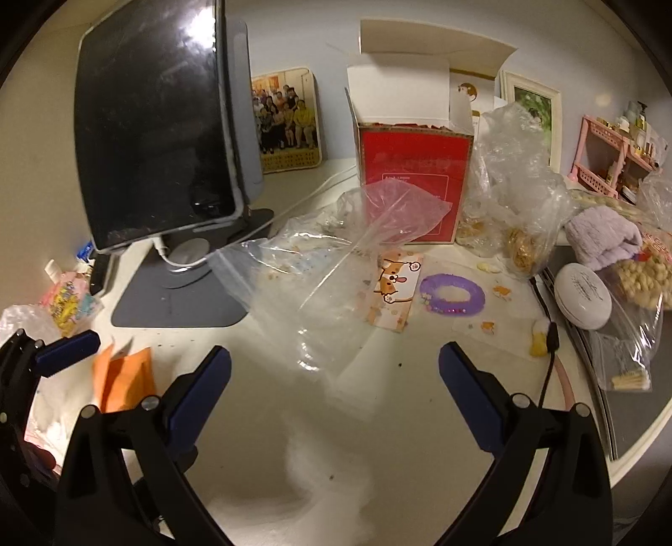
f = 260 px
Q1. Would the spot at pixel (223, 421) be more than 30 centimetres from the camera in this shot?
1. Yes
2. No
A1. 2

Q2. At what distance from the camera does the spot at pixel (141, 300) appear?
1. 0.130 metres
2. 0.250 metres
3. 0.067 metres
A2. 2

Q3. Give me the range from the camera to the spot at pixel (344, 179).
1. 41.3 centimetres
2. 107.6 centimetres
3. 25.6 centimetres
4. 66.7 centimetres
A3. 1

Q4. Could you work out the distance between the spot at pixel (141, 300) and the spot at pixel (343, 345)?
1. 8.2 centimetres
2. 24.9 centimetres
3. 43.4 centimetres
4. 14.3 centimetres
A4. 2

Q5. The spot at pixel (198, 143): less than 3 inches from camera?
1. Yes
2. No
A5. 2

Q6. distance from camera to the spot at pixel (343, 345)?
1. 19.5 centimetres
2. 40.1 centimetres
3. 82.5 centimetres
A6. 1

